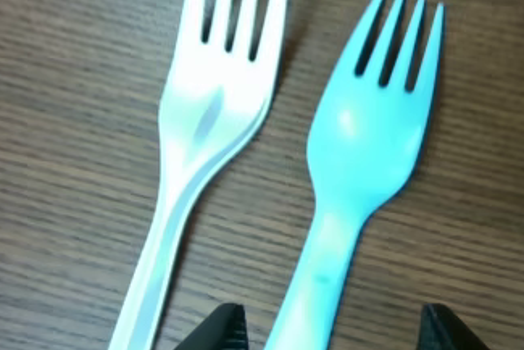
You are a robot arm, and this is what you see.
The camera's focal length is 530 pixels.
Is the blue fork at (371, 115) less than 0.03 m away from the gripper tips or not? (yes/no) no
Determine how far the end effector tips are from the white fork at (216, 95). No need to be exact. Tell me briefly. From the end effector fingertips to the white fork at (216, 95) it is 0.07 m.
